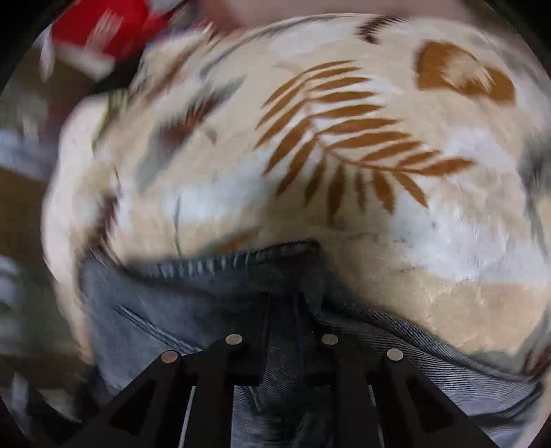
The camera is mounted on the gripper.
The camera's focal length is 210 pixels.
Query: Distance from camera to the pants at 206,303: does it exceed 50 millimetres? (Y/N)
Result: Y.
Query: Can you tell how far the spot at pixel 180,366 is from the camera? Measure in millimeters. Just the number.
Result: 61
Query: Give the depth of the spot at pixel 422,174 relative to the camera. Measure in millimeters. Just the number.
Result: 100
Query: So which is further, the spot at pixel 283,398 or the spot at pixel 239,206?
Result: spot at pixel 239,206
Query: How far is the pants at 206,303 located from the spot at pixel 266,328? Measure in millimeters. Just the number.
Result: 49
